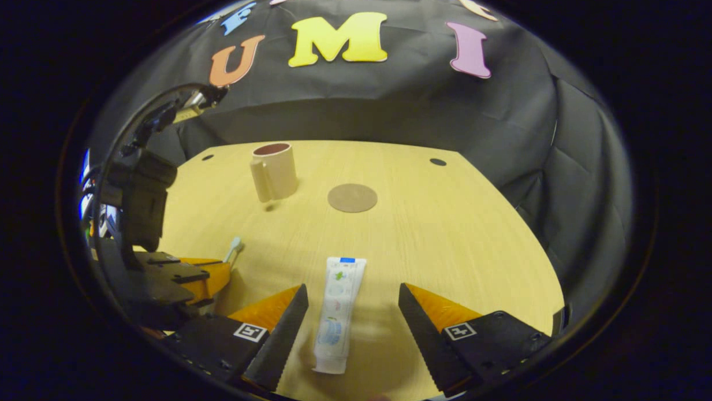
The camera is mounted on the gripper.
Question: Tell me how far into the scene point 384,266 sits, measured from the camera. Report lengths in m.
Answer: approx. 0.218 m

Question: What's the range from the camera to point 231,169 (m)?
Answer: approx. 0.436 m

Question: What's the z-distance of point 440,216 from the camera (m)?
Answer: approx. 0.304 m

Question: From the camera, how far is point 376,167 (m)?
Answer: approx. 0.448 m

